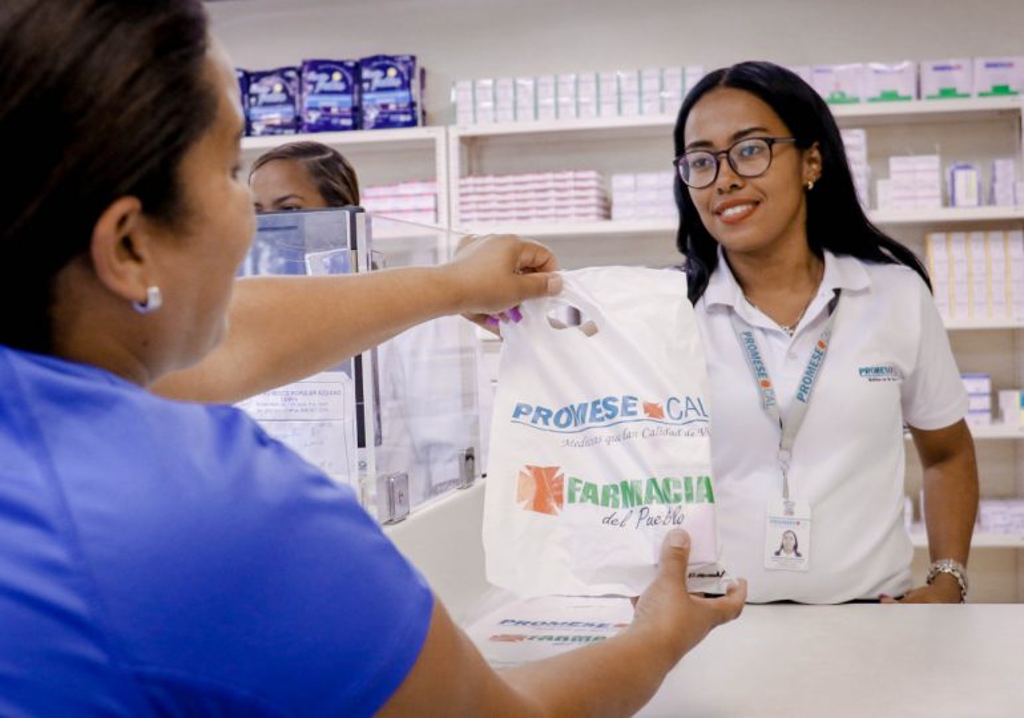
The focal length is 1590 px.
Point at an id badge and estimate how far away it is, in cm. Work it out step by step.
Pixel: (787, 536)
Edges: (786, 569), (789, 501)
Apparent span = sqrt((789 - 786)**2 + (569 - 501)**2) = 68 px
Real span ~ 7.9 cm
Distance from the camera = focal length * real span / apparent span = 1590 * 7.9 / 68 = 184.7 cm
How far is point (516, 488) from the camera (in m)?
1.481
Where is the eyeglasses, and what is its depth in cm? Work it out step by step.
Pixel: (737, 157)
Edges: (680, 173), (795, 140)
Apparent span = sqrt((795 - 680)**2 + (173 - 140)**2) = 120 px
Real span ~ 14.8 cm
Distance from the camera = focal length * real span / apparent span = 1590 * 14.8 / 120 = 196.1 cm
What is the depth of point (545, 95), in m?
3.455
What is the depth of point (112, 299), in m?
1.082
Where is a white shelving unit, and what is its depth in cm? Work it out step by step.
Pixel: (658, 236)
Edges: (244, 140), (1020, 326)
Apparent span = sqrt((1020 - 244)**2 + (326 - 140)**2) = 798 px
Real span ~ 176.2 cm
Distance from the camera = focal length * real span / apparent span = 1590 * 176.2 / 798 = 351.1 cm
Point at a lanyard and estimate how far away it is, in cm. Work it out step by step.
Pixel: (801, 388)
Edges: (785, 500), (835, 290)
Apparent span = sqrt((835 - 785)**2 + (500 - 290)**2) = 216 px
Real span ~ 25.7 cm
Distance from the camera = focal length * real span / apparent span = 1590 * 25.7 / 216 = 189.2 cm
